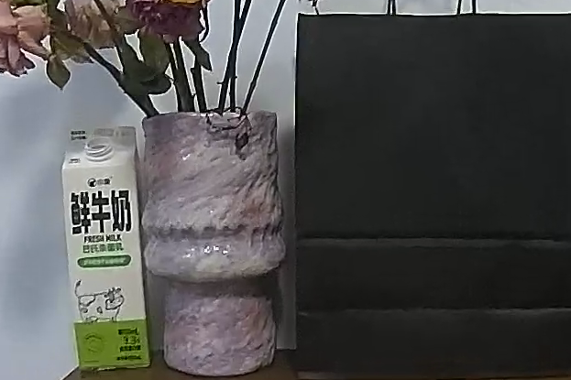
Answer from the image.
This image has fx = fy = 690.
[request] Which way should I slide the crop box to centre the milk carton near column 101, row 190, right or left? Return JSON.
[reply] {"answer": "left"}
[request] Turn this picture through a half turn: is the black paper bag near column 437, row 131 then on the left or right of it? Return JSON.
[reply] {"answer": "left"}
